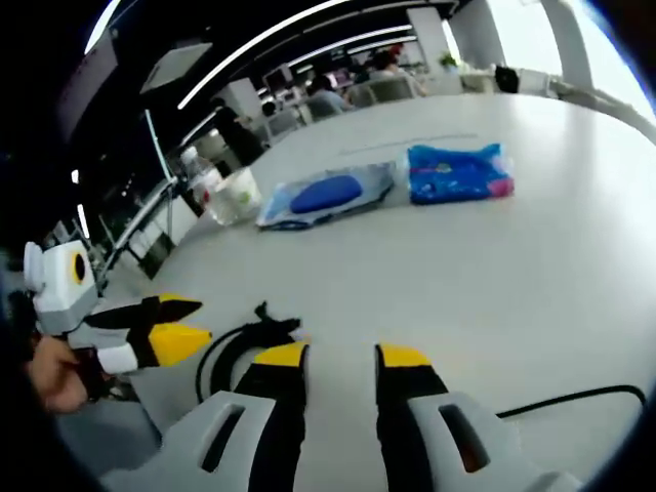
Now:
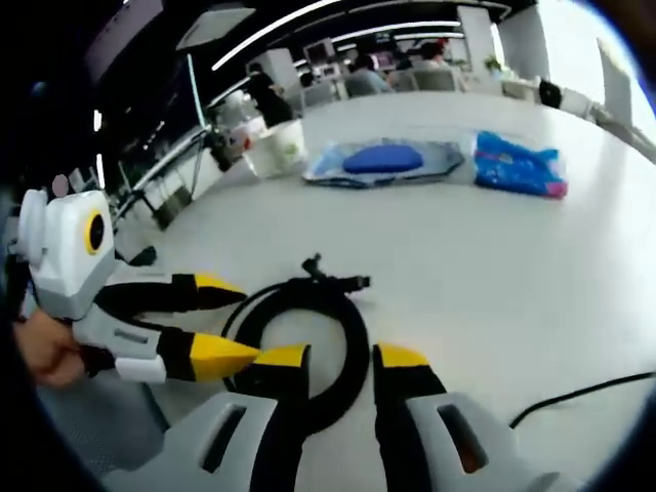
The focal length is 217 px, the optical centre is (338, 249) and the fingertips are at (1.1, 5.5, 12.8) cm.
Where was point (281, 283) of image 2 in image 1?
[239, 328]
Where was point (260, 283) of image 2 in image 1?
[227, 328]
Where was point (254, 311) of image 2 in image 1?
[224, 351]
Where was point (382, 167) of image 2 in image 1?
[325, 202]
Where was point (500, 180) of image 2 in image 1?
[436, 194]
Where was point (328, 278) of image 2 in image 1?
[273, 321]
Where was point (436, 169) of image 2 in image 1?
[371, 197]
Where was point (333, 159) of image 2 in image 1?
[282, 201]
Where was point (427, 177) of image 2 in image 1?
[362, 207]
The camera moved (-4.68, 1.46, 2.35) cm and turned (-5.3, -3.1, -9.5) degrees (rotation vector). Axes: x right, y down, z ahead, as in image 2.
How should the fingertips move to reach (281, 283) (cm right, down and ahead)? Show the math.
Match in image 1: (239, 328)
Lens distortion: too large to triangulate
Estimated depth ≈ 16.5 cm
Right of the camera ≈ -4.5 cm
Down from the camera ≈ 2.7 cm
From the fingertips = (right, down, depth) − fingertips = (-4.5, 2.7, 16.5) − (1.1, 5.5, 12.8) = (-5.6, -2.8, 3.7) cm
Between the fingers? no
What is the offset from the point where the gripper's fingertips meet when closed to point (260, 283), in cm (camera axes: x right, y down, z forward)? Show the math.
Match in image 1: (227, 328)
Lens distortion: too large to triangulate
Estimated depth ≈ 19.0 cm
Right of the camera ≈ -7.2 cm
Down from the camera ≈ 3.1 cm
From the fingertips = (right, down, depth) − fingertips = (-7.2, 3.1, 19.0) − (1.1, 5.5, 12.8) = (-8.3, -2.4, 6.2) cm
Between the fingers? no
